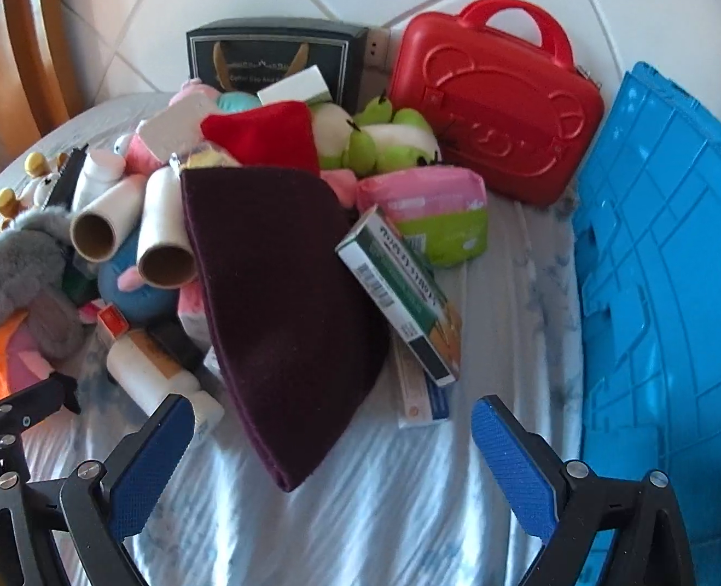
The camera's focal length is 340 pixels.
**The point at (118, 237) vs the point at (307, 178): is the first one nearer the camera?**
yes

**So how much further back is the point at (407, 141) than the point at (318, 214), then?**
about 3.5 inches

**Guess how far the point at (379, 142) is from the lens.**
about 13.8 inches

